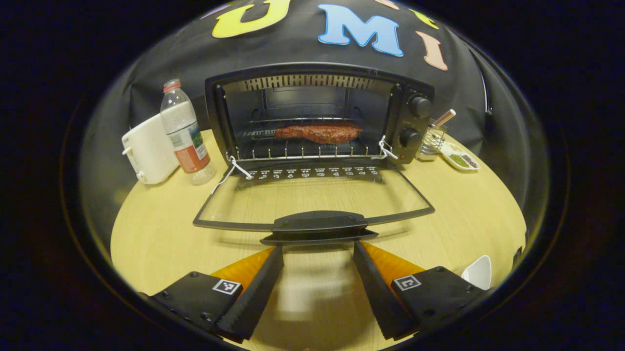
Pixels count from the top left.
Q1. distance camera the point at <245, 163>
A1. about 26.2 cm

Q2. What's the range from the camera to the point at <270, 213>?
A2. about 21.0 cm

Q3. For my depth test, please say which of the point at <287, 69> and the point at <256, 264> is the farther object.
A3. the point at <287, 69>

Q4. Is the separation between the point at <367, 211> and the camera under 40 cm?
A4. yes

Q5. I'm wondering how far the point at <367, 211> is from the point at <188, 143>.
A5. about 31.9 cm

